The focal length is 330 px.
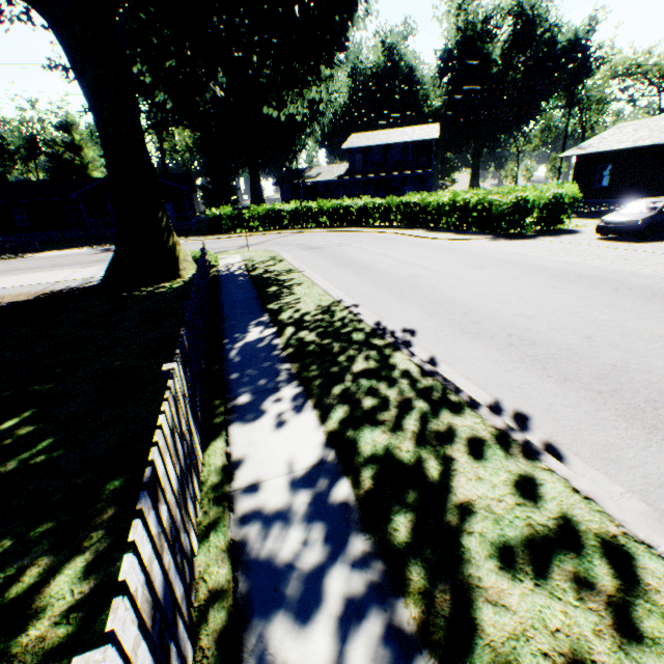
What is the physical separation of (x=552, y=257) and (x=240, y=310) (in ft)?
38.4

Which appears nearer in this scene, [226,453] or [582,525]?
[582,525]

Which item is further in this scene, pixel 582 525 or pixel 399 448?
pixel 399 448

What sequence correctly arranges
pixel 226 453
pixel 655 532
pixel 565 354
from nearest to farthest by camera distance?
pixel 655 532 < pixel 226 453 < pixel 565 354

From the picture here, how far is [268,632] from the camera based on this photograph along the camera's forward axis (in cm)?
225

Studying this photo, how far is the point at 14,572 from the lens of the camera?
9.34 ft

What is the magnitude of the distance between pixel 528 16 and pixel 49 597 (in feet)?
301

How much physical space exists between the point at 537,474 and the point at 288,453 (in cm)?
259

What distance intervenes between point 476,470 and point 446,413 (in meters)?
0.96

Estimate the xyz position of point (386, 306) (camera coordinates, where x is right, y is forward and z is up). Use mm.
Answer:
(1436, 8750, 670)

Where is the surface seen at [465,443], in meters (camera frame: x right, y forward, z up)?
(1.51, 3.76, -1.26)

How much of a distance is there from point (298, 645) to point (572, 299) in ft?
29.9

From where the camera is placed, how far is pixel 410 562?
2.60m

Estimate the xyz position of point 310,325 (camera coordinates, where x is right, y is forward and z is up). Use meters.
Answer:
(-0.48, 7.54, 0.15)

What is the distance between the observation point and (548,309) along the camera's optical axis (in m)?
7.71

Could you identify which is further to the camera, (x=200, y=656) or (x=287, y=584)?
(x=287, y=584)

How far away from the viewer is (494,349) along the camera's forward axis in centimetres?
609

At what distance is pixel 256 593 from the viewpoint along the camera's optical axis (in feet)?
8.11

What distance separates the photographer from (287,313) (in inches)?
330

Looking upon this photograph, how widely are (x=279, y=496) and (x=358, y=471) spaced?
0.84 metres

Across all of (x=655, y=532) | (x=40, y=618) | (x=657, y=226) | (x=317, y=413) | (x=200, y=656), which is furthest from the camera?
(x=657, y=226)

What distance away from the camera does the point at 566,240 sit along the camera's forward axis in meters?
16.2

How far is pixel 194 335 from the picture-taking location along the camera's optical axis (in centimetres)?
525
